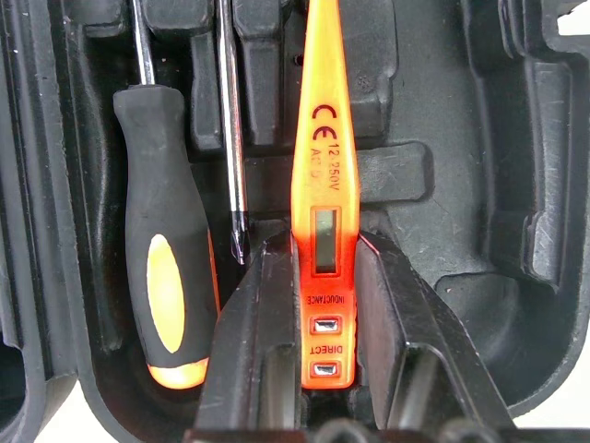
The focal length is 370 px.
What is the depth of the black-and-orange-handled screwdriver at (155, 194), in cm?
9.5
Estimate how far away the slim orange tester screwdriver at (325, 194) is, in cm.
9.1
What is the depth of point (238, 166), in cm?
9.9
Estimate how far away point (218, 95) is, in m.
0.099
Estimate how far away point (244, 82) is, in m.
0.100
